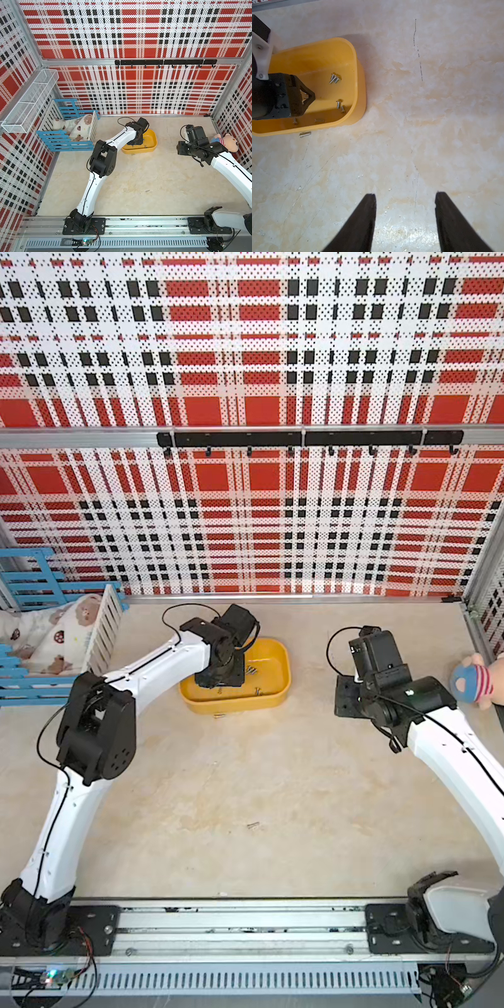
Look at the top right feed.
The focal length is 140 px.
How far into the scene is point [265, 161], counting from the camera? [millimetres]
390 mm
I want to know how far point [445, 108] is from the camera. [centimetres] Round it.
27 cm
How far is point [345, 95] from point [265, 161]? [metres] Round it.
0.24 m
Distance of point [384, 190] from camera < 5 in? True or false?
false
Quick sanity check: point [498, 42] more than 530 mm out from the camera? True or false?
false
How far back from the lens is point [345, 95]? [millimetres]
344 mm
